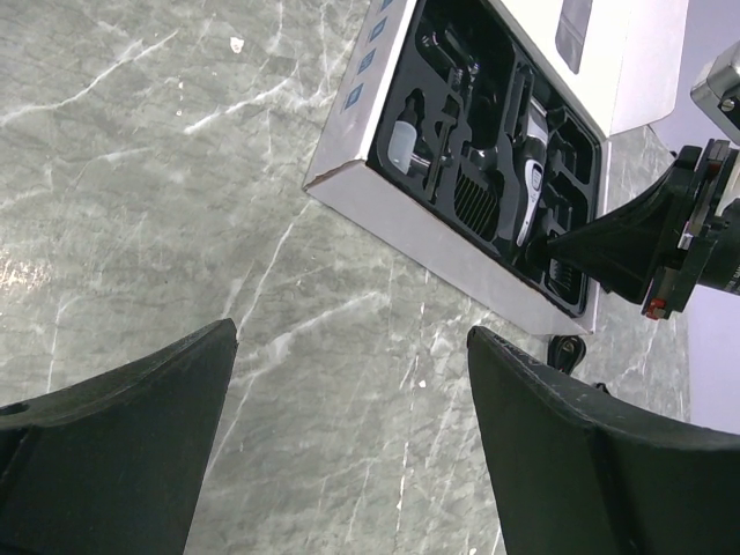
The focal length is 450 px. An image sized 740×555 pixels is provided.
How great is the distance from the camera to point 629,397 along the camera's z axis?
55.7cm

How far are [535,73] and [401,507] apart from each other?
36.7cm

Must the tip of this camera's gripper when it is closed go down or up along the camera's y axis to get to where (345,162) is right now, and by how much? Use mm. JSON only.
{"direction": "up", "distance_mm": 82}

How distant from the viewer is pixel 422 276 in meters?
0.349

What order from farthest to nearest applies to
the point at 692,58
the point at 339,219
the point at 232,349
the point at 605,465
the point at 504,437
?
the point at 692,58 → the point at 339,219 → the point at 232,349 → the point at 504,437 → the point at 605,465

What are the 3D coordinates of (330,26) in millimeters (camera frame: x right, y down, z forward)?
(-27, -180, 317)

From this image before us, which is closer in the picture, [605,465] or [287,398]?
[605,465]

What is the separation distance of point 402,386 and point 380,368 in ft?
0.081

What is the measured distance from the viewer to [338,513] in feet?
0.918

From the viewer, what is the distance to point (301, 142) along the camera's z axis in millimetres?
291

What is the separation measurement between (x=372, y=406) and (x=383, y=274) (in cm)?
9.1

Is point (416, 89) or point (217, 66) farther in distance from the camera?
point (416, 89)

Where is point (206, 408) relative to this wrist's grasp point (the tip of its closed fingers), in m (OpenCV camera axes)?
(-0.039, 0.018, -0.025)

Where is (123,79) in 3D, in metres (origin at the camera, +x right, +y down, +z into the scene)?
(-0.125, -0.102, 0.228)

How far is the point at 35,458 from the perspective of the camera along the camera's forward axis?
61 millimetres

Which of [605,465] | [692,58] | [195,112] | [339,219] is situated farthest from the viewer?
[692,58]

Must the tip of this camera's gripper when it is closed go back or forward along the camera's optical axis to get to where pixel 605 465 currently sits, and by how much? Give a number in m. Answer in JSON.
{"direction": "back", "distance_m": 0.085}

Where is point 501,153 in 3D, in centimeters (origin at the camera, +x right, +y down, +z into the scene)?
(10.1, -9.7, 34.5)

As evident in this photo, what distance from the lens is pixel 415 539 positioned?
0.317m

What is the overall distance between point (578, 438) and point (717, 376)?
82.3 centimetres

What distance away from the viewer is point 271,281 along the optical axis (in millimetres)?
268

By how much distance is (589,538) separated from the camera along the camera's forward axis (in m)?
0.072

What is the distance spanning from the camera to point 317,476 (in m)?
0.273

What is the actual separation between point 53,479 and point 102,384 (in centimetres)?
2.8

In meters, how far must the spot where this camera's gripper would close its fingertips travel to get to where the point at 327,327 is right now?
0.142

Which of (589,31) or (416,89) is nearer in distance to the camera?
(416,89)

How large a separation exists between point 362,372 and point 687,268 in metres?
0.211
